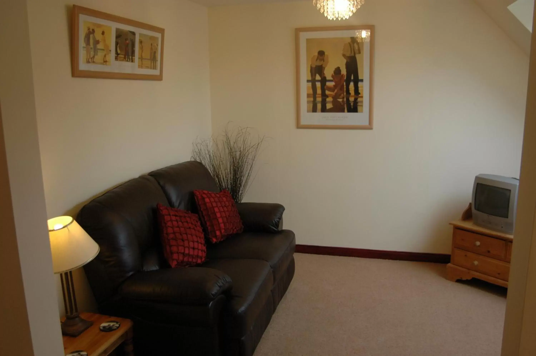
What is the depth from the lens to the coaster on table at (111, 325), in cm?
240.6
